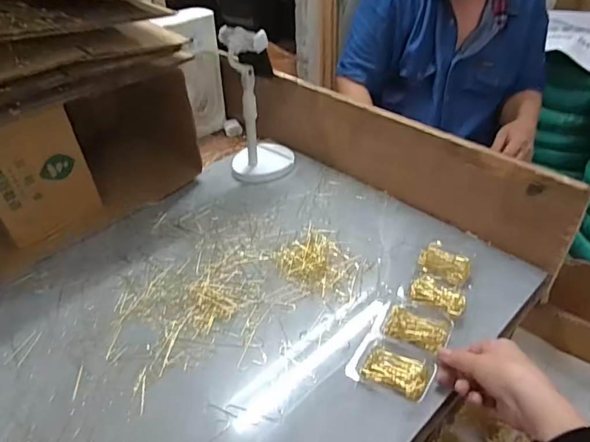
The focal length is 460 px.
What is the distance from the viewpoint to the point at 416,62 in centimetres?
117.8

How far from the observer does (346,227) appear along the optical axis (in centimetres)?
75.7

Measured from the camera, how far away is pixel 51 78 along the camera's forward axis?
0.603 metres

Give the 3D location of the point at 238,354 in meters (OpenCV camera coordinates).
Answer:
(-0.070, 0.164, 0.559)

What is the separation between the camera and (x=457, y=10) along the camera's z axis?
1.126 metres

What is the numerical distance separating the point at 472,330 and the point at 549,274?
173 mm

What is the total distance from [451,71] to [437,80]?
46 mm

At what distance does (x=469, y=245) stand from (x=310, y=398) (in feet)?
1.198

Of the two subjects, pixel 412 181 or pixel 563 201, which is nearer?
pixel 563 201

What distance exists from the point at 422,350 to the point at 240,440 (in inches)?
8.93

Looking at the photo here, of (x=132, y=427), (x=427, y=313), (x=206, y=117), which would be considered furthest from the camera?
(x=206, y=117)

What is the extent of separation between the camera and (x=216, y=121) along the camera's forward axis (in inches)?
42.71

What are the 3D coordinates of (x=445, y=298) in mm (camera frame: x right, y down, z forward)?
(195, 100, 594)

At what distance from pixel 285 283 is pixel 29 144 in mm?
430

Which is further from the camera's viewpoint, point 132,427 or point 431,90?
point 431,90

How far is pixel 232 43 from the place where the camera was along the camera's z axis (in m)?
0.745

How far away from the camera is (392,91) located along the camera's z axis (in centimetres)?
122.4

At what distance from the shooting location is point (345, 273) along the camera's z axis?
66.0 centimetres

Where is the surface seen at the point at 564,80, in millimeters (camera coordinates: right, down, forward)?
(958, -499, 1629)

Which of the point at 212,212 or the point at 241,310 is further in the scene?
the point at 212,212

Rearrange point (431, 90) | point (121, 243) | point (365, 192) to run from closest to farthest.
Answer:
point (121, 243) → point (365, 192) → point (431, 90)

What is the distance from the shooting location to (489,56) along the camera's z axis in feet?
3.926

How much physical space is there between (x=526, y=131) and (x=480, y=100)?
17.4 cm
